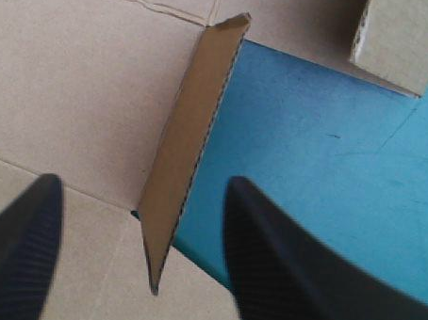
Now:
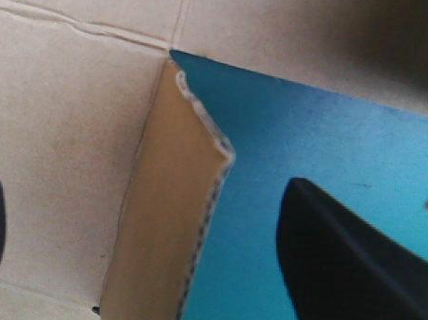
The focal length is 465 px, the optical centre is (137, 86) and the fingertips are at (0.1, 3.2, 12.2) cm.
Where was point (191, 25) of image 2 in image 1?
[222, 10]
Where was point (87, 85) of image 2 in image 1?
[147, 45]
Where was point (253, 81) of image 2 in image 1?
[261, 52]
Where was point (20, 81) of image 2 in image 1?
[101, 39]
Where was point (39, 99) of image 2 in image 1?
[113, 53]
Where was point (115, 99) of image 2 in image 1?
[165, 57]
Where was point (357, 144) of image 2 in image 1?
[331, 104]
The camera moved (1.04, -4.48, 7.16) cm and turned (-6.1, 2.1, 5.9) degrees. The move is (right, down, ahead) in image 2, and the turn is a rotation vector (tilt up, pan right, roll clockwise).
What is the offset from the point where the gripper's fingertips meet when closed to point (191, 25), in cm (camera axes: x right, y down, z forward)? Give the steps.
In image 1: (222, 10)
Lens distortion: small
Without the rotation = (222, 10) rotated by (6.1, -2.1, -5.9) degrees = (195, -49)
Shift in y = -49 - 25 = -74 px
Pixels from centre = -49 - 86 = -135 px
Depth = (focal length * move down - pixels from centre * move ahead) / shift = (465 * (-4.48) - (-135) * 7.16) / (-74) = (-2083.2 - (-966.6)) / (-74) = -1116.6 / (-74) = 15.1 cm
Right of the camera = (x - centre x) * depth / focal length = (191 - 137) * 15.1 / 465 = 1.8 cm
Down from the camera = (y - centre y) * depth / focal length = (25 - 86) * 15.1 / 465 = -2.0 cm
From the fingertips = (right, down, depth) - fingertips = (1.8, -2.0, 15.1) - (0.1, 3.2, 12.2) = (1.7, -5.2, 2.9) cm
Between the fingers? no
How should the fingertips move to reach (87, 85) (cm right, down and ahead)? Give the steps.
In image 1: (147, 45)
Lens distortion: small
Without the rotation = (147, 45) rotated by (6.1, -2.1, -5.9) degrees = (123, -5)
Shift in y = -5 - 85 = -90 px
Pixels from centre = -5 - 86 = -91 px
Depth = (focal length * move down - pixels from centre * move ahead) / shift = (465 * (-4.48) - (-91) * 7.16) / (-90) = (-2083.2 - (-651.56)) / (-90) = -1431.64 / (-90) = 15.9 cm
Right of the camera = (x - centre x) * depth / focal length = (87 - 137) * 15.9 / 465 = -1.7 cm
Down from the camera = (y - centre y) * depth / focal length = (85 - 86) * 15.9 / 465 = 0.0 cm
From the fingertips = (right, down, depth) - fingertips = (-1.7, 0.0, 15.9) - (0.1, 3.2, 12.2) = (-1.8, -3.2, 3.7) cm
Between the fingers? no
